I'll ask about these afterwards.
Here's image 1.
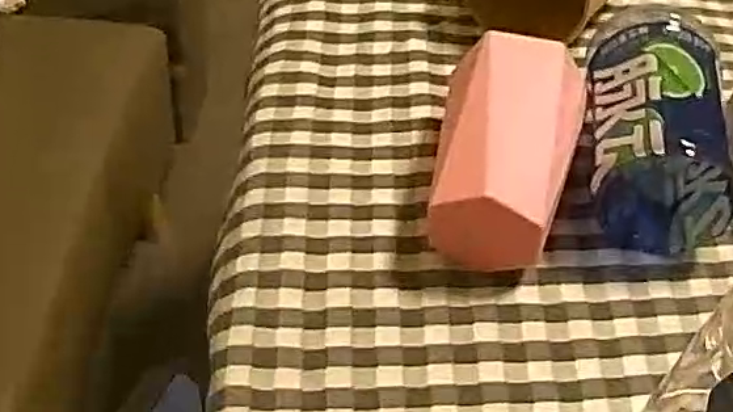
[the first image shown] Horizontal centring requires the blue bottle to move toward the left.
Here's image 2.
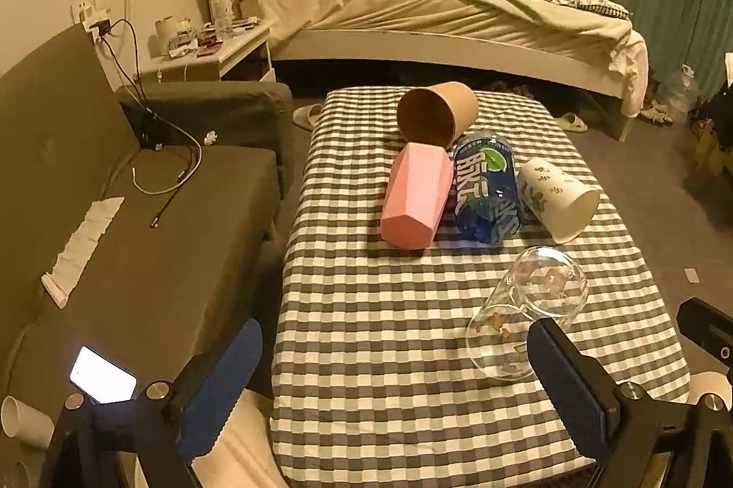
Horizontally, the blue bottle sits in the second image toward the right.
